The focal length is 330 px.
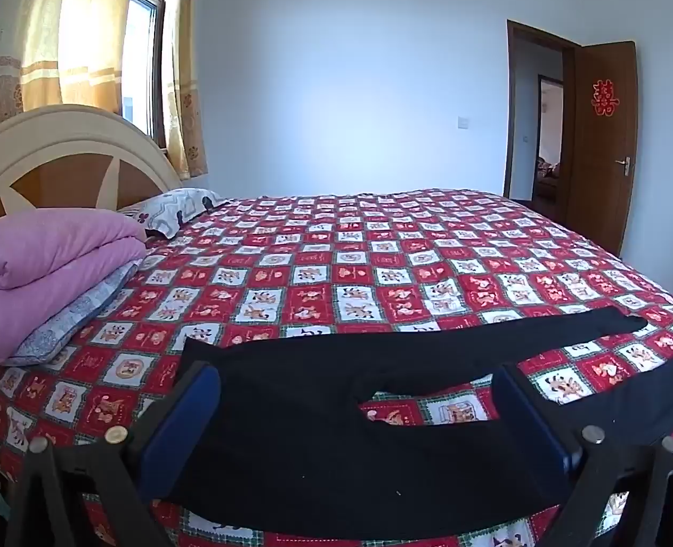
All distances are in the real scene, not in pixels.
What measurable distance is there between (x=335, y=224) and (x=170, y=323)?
0.67 m

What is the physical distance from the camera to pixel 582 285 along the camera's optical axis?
2.110 ft

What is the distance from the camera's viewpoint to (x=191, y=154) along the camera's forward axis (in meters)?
1.72

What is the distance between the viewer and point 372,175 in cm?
242.9

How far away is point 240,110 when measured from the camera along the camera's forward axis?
2.15 meters

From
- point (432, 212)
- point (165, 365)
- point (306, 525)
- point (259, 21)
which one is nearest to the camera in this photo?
point (306, 525)

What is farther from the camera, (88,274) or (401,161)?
(401,161)

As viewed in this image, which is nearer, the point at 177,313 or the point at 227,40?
the point at 177,313

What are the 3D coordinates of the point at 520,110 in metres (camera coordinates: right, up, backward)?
(2.471, 2.222, -3.515)

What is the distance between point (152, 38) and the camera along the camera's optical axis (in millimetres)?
1299

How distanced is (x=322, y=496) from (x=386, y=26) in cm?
269.2

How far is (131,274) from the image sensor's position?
0.73 metres

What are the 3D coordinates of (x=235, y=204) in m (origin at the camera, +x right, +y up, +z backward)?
(-0.481, 0.323, -1.478)

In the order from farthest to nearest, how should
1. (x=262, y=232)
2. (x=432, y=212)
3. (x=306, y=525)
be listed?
1. (x=432, y=212)
2. (x=262, y=232)
3. (x=306, y=525)

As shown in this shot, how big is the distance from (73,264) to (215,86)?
6.896ft

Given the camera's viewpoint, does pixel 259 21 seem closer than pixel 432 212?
No

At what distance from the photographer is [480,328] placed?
0.52 meters

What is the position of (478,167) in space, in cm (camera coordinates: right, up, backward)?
(116.5, 87.8, -241.9)

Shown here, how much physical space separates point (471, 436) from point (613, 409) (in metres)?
0.22

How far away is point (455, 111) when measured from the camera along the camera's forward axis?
2.22 metres

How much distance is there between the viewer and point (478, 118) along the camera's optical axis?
2247 mm

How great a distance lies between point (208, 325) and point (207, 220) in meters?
0.79

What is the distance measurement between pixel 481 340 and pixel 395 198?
45.70 inches
